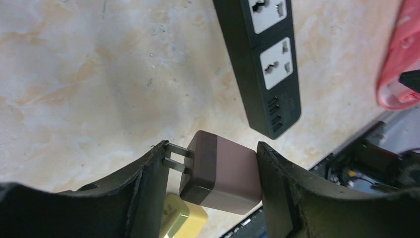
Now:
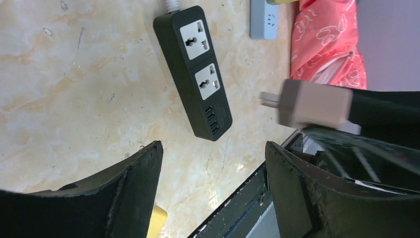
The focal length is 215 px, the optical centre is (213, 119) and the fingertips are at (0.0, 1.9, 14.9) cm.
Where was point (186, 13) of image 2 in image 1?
out of view
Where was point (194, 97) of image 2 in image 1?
[255, 85]
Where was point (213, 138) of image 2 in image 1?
[273, 136]
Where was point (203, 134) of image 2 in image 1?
[260, 127]
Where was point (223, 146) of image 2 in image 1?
[283, 138]
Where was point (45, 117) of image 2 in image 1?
[68, 111]
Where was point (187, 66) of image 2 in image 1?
[251, 43]
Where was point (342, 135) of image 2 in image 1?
out of view
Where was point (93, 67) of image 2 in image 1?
[124, 45]
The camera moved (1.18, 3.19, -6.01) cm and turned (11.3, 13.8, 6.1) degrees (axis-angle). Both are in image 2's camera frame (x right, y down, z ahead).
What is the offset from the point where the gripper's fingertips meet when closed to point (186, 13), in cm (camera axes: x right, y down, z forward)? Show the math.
Match in image 1: out of view, so can't triangulate
Depth by eye ≈ 21.5 cm
Right of the camera = (x - centre x) · depth / focal length = (186 - 213) · 21.5 / 215 = -2.7 cm
Down from the camera = (y - centre y) · depth / focal length = (13 - 119) · 21.5 / 215 = -10.6 cm
From the fingertips = (right, down, depth) - fingertips = (-2.7, -10.6, 21.5) - (0.0, 1.9, 14.9) = (-2.7, -12.5, 6.6) cm
Between the fingers? no
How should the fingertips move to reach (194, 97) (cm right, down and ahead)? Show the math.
Match in image 1: (255, 85)
Lens distortion: small
Corrected for the turn = (255, 85) rotated by (-11.3, -13.8, -6.1) degrees = (201, 127)
Disparity in y = 127 - 97 = 30 px
Pixels from centre = 127 - 119 = 8 px
Depth = (focal length · move down - pixels from centre · move ahead) / disparity = (215 · 3.19 - 8 · (-6.01)) / 30 = (685.85 - (-48.08)) / 30 = 733.93 / 30 = 24.5 cm
Right of the camera = (x - centre x) · depth / focal length = (194 - 213) · 24.5 / 215 = -2.2 cm
Down from the camera = (y - centre y) · depth / focal length = (97 - 119) · 24.5 / 215 = -2.5 cm
From the fingertips = (right, down, depth) - fingertips = (-2.2, -2.5, 24.5) - (0.0, 1.9, 14.9) = (-2.2, -4.4, 9.6) cm
Between the fingers? no
